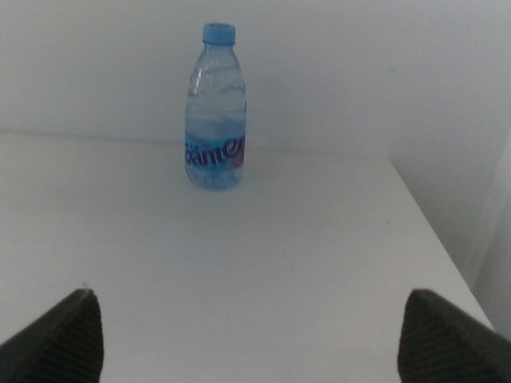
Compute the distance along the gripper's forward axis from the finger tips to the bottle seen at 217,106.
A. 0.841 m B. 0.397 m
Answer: B
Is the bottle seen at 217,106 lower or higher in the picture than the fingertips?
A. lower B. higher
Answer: B
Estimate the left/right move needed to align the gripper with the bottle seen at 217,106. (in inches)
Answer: left by 0.6 in
